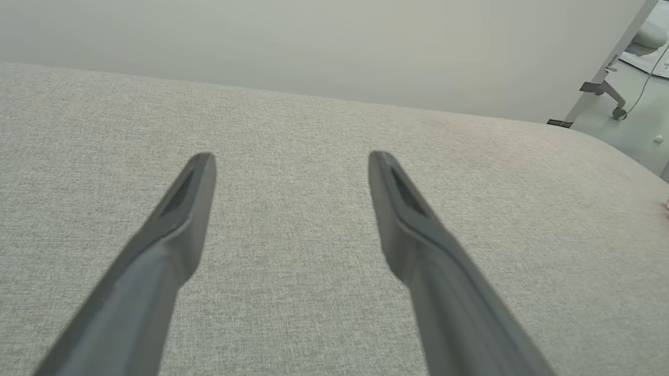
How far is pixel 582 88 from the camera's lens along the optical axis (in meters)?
0.828

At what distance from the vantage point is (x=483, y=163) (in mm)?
438

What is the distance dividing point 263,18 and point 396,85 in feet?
0.913

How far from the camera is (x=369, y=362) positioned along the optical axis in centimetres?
22.0

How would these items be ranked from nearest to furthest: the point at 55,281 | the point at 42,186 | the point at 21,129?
the point at 55,281 → the point at 42,186 → the point at 21,129

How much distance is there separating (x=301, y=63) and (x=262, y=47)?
74 millimetres

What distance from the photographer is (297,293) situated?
0.234 m

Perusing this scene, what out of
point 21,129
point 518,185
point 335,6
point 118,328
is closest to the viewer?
point 118,328

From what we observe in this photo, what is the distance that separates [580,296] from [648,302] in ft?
0.223

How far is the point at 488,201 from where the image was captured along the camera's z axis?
0.374 m

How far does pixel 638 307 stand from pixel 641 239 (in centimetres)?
11.1

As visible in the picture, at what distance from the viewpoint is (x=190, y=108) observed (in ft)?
1.157

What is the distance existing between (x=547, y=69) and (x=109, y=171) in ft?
2.633

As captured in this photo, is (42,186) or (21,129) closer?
(42,186)

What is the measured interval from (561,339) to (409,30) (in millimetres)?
529

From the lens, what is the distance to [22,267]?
0.188 meters

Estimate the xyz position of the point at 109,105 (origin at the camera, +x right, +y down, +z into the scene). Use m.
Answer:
(-0.201, -0.073, 0.317)

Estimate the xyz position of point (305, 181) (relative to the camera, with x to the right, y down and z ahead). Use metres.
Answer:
(-0.024, -0.006, 0.313)

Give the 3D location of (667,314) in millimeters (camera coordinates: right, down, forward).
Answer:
(254, 96, 337)

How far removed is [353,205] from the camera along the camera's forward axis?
1.011 ft

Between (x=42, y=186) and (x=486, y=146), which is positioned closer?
(x=42, y=186)

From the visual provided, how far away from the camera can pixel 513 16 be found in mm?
685

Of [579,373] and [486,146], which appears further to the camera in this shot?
[486,146]
